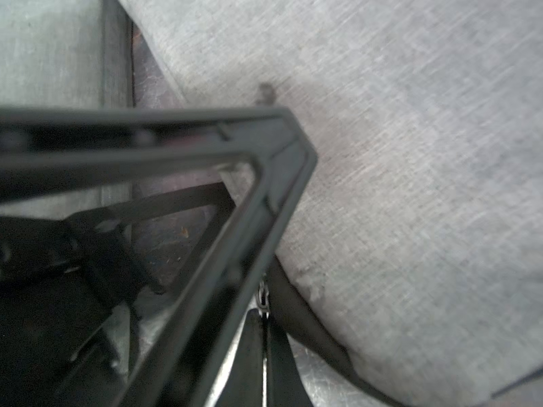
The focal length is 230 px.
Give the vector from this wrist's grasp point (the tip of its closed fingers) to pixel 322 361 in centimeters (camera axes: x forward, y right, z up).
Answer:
(1.2, 2.5, -2.0)

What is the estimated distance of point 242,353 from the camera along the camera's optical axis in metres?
0.071

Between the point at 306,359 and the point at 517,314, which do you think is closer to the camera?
the point at 517,314

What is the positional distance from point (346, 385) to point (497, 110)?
0.116 m

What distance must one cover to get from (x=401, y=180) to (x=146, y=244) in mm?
145

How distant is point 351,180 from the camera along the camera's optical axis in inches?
3.27

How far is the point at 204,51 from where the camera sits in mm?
104

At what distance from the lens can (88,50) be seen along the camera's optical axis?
0.443 ft

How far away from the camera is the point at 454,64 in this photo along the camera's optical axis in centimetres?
7.9

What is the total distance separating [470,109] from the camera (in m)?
0.077

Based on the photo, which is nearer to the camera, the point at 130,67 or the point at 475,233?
the point at 475,233

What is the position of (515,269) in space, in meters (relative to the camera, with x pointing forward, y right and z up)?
(0.074, 0.077, -0.020)

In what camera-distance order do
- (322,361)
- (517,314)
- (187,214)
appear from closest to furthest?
(517,314) → (322,361) → (187,214)

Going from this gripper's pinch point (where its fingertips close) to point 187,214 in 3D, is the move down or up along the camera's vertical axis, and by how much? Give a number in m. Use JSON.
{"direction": "up", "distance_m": 0.043}

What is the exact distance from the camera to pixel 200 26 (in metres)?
0.107

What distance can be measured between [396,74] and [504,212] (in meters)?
0.055

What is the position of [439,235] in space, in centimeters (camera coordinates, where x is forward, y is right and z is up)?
(7.7, 5.5, -1.0)

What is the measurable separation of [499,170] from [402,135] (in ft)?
0.102

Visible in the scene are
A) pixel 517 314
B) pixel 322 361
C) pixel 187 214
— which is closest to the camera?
pixel 517 314

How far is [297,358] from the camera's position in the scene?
0.111m

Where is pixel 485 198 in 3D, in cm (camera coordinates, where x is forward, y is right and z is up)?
(7.6, 7.0, 0.2)

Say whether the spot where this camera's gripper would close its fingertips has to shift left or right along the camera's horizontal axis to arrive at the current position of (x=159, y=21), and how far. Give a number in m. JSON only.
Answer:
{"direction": "left", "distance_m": 0.060}

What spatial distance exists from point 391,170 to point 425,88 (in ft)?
0.095

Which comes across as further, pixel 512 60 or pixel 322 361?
pixel 322 361

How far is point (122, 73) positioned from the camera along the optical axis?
14.9 centimetres

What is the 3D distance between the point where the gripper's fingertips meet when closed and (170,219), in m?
0.088

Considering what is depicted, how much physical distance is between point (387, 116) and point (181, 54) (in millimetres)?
101
